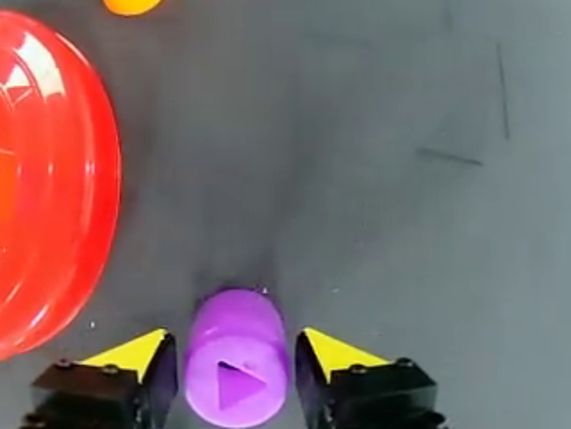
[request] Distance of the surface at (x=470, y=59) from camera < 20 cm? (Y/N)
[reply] Y
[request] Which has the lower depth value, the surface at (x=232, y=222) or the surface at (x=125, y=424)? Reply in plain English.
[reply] Going with the surface at (x=125, y=424).
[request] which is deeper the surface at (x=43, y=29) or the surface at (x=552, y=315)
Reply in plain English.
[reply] The surface at (x=552, y=315) is farther.
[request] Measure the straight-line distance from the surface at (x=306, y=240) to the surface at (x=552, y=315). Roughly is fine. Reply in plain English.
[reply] My estimate is 14 cm.
